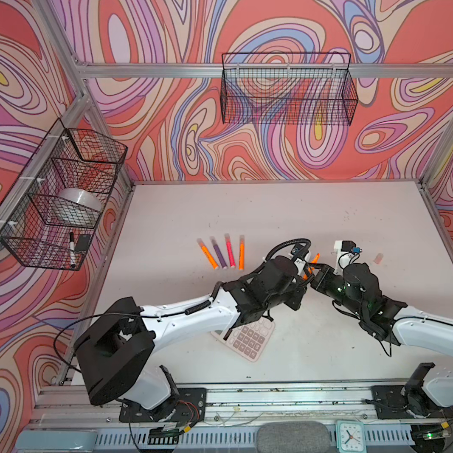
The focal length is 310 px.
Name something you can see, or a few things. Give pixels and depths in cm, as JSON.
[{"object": "purple pen", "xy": [212, 240], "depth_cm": 105.5}]
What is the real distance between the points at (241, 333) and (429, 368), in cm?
44.9
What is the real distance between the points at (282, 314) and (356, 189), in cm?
61.9
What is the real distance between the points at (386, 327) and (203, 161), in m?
0.871
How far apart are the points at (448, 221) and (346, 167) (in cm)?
42.2
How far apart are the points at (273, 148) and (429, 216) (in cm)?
62.7
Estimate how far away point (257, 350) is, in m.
0.817
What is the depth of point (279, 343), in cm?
83.6
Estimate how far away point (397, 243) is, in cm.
106.8
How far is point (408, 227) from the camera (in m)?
1.106
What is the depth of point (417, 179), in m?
1.300
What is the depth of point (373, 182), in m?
1.272
